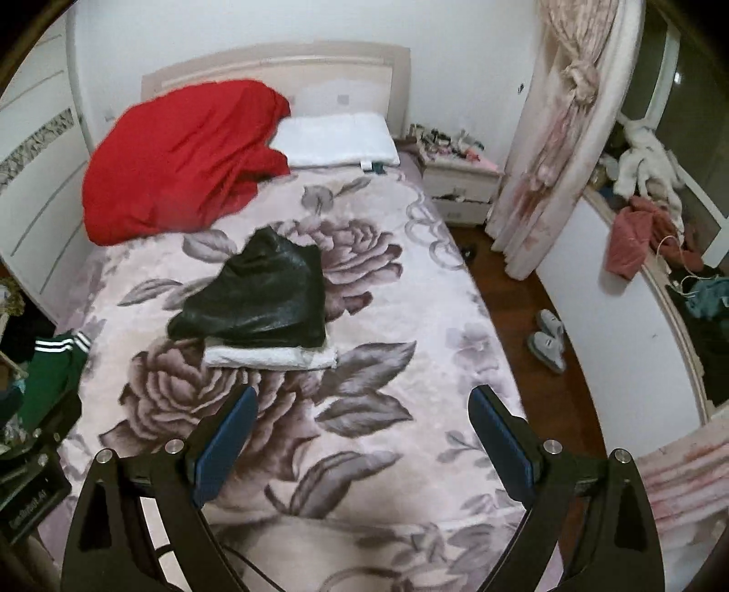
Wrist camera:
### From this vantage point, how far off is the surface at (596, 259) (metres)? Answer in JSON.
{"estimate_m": 1.206}

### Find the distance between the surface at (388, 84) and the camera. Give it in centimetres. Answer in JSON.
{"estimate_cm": 114.8}

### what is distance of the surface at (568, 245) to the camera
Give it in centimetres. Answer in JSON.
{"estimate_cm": 135.9}

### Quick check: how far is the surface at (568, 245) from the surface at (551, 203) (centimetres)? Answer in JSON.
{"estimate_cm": 28.2}

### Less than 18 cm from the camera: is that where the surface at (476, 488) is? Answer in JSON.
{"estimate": false}

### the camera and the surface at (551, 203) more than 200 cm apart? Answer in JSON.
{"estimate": false}

